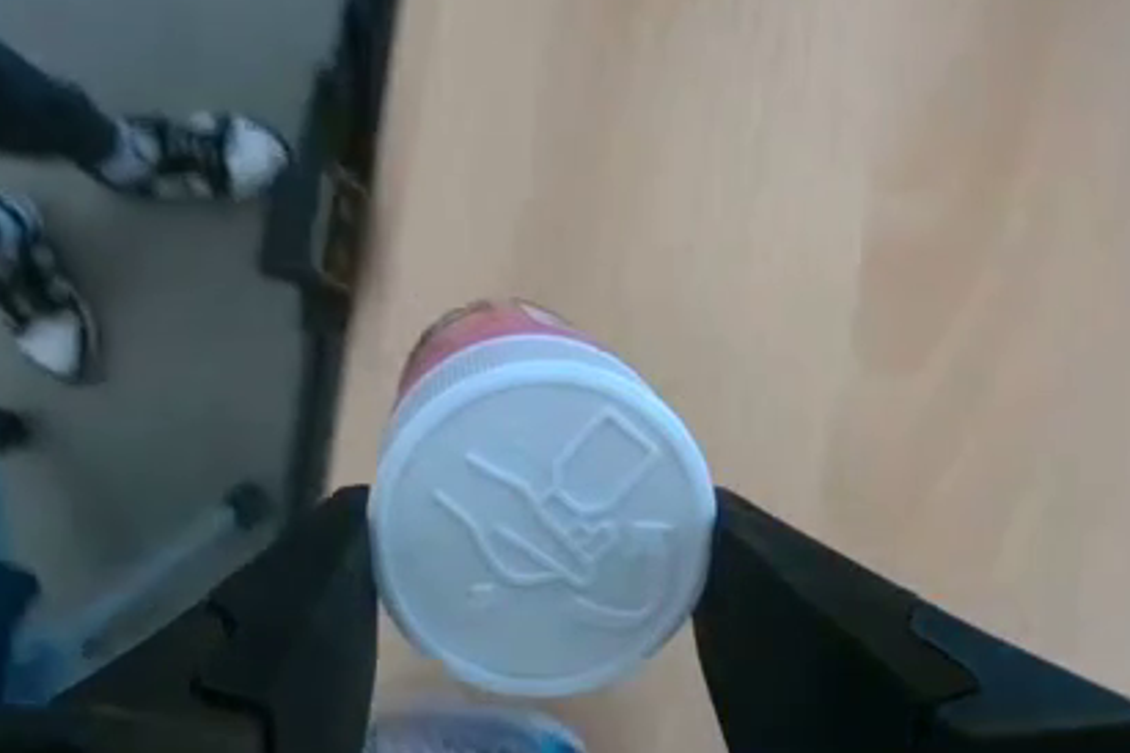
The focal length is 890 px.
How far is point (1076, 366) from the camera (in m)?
0.201
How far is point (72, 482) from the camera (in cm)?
125.9
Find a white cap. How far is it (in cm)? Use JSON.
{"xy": [540, 512], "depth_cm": 9.5}
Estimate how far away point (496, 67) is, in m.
0.230
